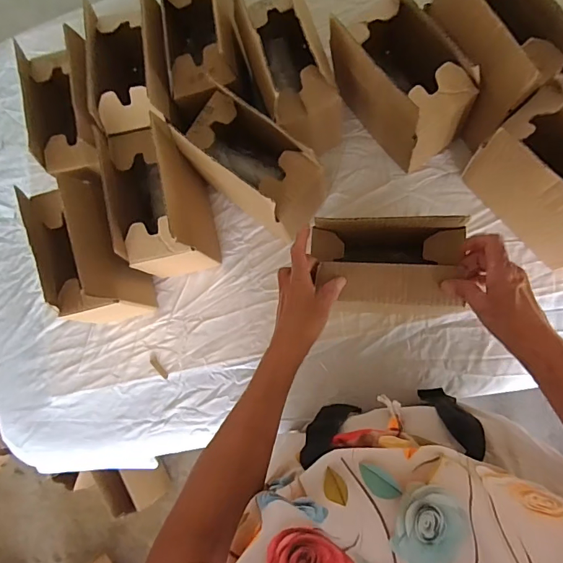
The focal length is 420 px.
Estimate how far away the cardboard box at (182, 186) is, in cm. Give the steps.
Opposite edges: (149, 112), (186, 274)
Actual size ~ 23.3 cm
Size in the image = sqrt((186 - 149)**2 + (274 - 112)**2) = 166 px
Distance = focal length * actual size / size in the image = 420 * 23.3 / 166 = 59.0 cm
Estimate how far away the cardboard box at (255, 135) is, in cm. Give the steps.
Opposite edges: (172, 127), (301, 229)
Actual size ~ 22.5 cm
Size in the image = sqrt((301 - 172)**2 + (229 - 127)**2) = 164 px
Distance = focal length * actual size / size in the image = 420 * 22.5 / 164 = 57.6 cm
